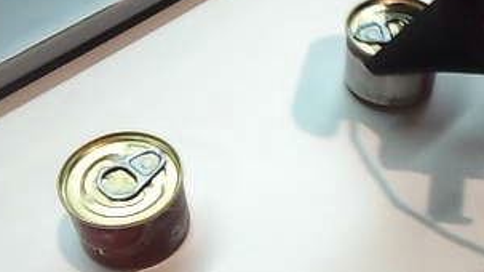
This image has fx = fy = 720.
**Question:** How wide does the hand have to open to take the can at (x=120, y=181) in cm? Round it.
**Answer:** Somewhere near 5 cm.

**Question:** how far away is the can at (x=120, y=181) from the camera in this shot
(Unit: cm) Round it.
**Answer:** About 32 cm.

